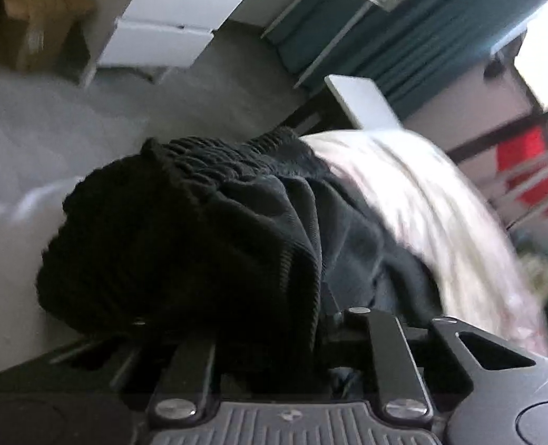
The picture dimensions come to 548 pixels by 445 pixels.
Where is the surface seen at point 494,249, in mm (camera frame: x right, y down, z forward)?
(384, 51, 614)

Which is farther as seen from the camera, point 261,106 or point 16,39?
point 261,106

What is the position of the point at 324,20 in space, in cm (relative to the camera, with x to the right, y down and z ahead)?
(25.5, -104.0, 184.4)

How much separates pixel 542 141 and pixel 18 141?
5.530ft

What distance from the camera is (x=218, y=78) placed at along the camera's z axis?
155.2 cm

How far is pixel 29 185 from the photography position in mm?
825

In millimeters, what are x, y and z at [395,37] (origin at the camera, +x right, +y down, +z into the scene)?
(598, -919, 1746)

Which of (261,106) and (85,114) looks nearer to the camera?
(85,114)

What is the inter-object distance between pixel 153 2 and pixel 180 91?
448 millimetres

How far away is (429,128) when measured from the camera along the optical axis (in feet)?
6.020

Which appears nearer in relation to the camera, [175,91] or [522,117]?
[522,117]

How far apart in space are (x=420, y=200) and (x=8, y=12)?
3.499ft

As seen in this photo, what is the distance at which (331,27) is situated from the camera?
1.830 meters

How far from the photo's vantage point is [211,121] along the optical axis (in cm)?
139.3

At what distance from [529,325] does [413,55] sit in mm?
1495

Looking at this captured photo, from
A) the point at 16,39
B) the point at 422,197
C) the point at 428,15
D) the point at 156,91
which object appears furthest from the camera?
the point at 428,15

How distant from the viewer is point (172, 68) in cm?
128.7

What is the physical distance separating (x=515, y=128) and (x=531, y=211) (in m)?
0.323

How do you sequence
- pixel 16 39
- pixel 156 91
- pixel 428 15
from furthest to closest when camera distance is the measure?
pixel 428 15, pixel 156 91, pixel 16 39

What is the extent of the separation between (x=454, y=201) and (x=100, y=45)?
1013 millimetres

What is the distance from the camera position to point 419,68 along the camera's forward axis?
1.706 meters

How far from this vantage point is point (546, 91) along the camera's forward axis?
1.560m

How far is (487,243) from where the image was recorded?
0.609 meters
